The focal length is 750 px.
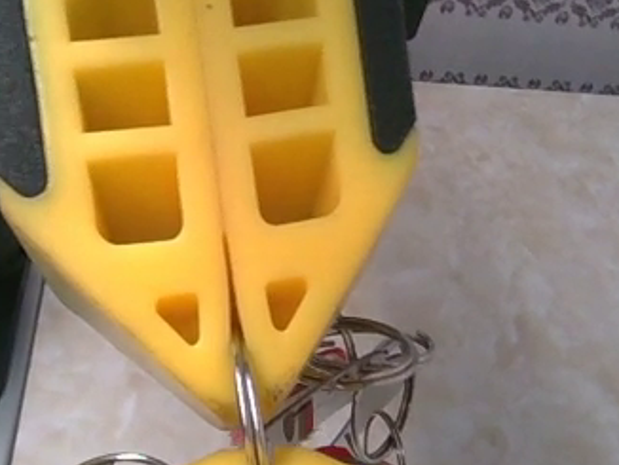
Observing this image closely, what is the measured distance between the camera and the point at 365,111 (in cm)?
9.2

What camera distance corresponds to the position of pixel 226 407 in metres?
0.088

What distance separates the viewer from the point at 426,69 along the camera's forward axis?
77.5 cm

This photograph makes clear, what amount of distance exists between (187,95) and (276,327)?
30 millimetres

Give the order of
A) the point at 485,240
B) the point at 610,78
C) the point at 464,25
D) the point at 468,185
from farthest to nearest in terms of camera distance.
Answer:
the point at 610,78
the point at 464,25
the point at 468,185
the point at 485,240

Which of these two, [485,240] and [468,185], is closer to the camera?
[485,240]

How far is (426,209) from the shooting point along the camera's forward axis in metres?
0.565

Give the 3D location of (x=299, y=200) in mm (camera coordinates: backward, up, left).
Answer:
(-100, 4, 2)

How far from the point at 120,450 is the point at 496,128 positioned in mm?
432

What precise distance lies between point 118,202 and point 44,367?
35.2cm

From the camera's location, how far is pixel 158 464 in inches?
14.94

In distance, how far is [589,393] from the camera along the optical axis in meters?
0.466

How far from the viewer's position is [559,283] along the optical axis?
531 mm

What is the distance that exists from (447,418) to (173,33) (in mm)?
384

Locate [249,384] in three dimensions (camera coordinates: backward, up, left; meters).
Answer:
(-0.087, -0.018, 0.007)

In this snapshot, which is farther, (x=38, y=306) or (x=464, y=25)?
(x=464, y=25)

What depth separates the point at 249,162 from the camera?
0.088 metres

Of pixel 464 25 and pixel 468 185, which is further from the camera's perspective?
pixel 464 25

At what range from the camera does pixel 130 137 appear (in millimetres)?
85

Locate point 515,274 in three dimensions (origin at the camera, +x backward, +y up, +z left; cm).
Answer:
(-53.1, -2.9, -14.3)

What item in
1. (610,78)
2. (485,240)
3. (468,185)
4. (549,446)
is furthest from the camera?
(610,78)

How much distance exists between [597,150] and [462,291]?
23.6 cm

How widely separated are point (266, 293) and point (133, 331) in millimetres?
16
